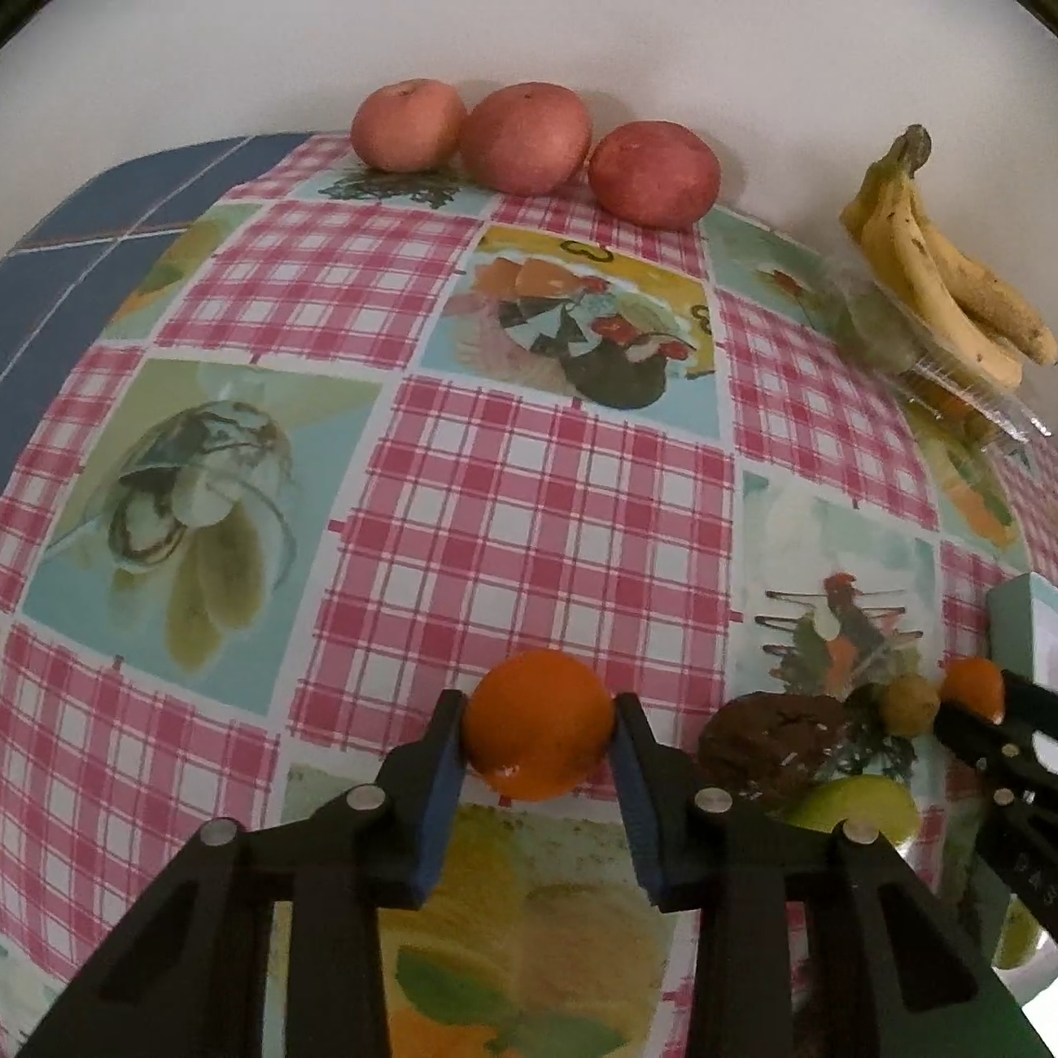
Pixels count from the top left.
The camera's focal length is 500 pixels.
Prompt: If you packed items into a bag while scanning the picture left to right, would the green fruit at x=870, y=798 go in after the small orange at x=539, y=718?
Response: yes

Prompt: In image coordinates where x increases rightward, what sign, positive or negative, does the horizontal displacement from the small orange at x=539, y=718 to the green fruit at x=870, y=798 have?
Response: positive

